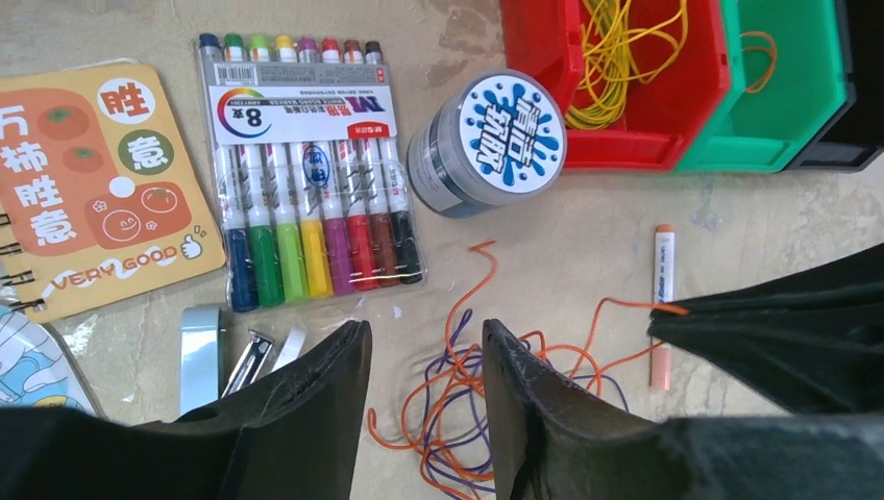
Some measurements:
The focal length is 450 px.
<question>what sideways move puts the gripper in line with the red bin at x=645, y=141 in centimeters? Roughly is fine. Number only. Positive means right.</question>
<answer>+13</answer>
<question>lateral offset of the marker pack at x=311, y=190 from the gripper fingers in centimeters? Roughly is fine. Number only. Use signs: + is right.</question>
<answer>-6</answer>
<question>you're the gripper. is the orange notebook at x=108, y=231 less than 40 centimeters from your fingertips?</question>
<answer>yes</answer>
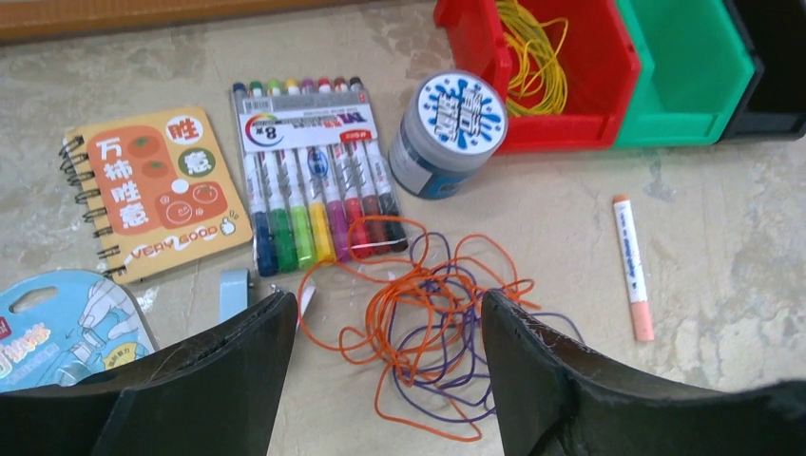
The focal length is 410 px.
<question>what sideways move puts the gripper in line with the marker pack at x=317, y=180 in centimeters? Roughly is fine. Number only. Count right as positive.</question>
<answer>-5</answer>
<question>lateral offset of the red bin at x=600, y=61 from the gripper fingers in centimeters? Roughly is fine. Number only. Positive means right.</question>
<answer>+16</answer>
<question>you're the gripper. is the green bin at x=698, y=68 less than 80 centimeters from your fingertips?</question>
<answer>yes</answer>
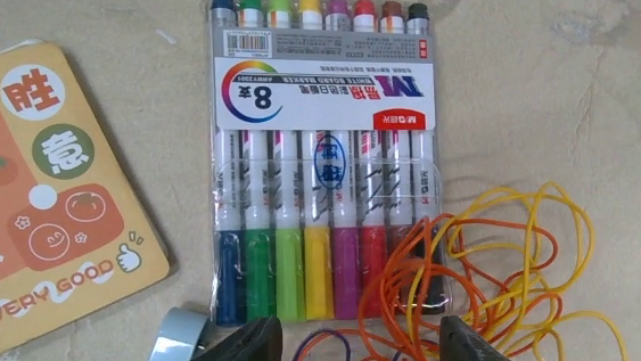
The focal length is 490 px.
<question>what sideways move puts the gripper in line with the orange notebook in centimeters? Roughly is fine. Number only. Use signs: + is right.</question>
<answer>-13</answer>
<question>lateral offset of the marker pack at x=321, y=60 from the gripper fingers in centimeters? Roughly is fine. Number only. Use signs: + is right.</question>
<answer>-2</answer>
